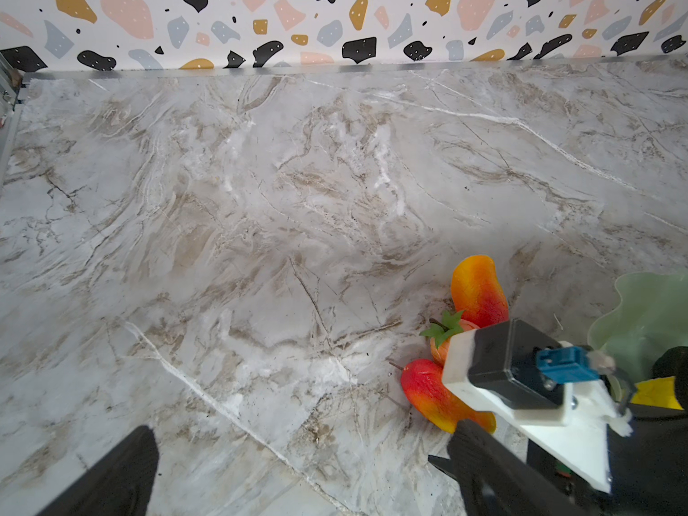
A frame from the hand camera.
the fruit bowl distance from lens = 35.6 cm
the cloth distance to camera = can't see any cloth
